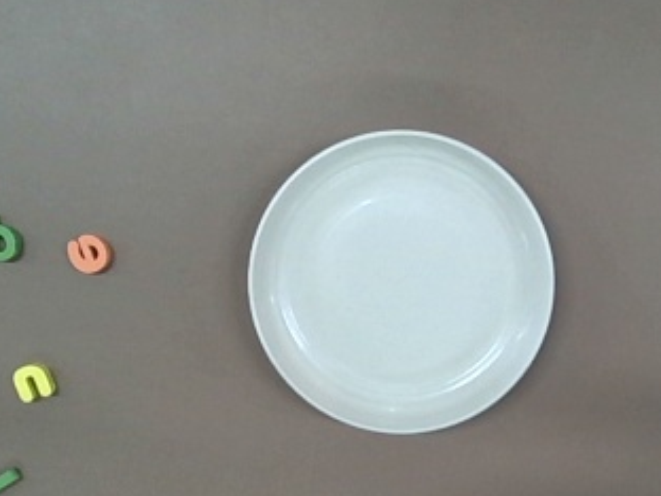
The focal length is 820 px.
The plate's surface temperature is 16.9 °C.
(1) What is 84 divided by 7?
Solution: 84 divided by 7 is 12.
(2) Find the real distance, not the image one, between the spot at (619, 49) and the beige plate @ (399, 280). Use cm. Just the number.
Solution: 20.6
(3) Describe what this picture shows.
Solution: A pale round plate sits on a plain brownish-grey surface, with a few small colourful letter-like pieces along the left side.
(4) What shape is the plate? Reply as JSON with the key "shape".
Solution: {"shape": "round"}
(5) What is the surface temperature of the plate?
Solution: 16.9 °C
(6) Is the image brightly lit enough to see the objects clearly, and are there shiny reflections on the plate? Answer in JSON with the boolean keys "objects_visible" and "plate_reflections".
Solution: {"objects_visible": true, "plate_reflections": true}
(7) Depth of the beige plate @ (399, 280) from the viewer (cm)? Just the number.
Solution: 55.1
